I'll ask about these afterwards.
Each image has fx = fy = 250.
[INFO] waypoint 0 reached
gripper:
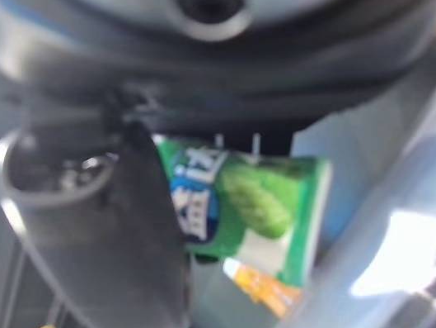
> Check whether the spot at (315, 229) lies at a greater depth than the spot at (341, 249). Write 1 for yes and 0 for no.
0
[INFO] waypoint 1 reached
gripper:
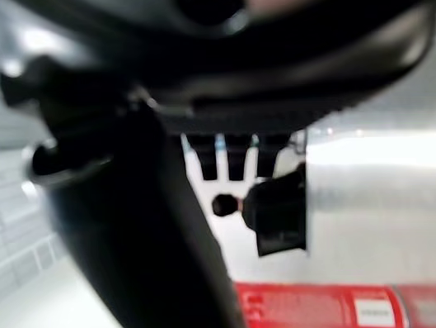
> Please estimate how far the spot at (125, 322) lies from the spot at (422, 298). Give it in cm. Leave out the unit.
24.7
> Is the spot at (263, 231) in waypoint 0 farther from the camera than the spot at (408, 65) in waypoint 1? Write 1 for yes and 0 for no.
1
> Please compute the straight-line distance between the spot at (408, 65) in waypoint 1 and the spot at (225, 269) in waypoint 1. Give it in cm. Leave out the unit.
6.6
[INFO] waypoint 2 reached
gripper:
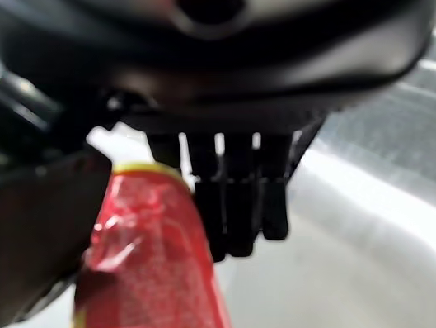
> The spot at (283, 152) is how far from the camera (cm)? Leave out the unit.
11.0
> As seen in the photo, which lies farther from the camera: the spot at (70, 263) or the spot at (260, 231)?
spot at (260, 231)
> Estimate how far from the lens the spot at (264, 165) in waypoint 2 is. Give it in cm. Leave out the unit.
11.7
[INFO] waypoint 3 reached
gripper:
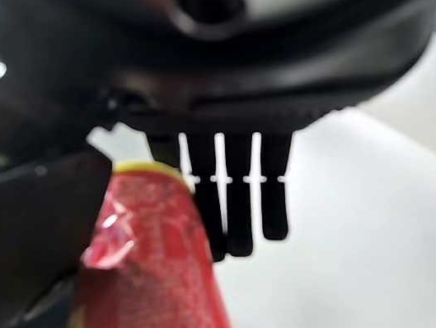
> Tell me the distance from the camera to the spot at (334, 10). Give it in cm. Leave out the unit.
5.3
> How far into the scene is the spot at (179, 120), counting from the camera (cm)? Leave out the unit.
7.0
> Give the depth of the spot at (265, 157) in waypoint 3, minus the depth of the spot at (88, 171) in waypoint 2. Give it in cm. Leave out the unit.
6.0
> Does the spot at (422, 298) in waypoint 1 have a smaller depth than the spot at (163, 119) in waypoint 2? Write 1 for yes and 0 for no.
0
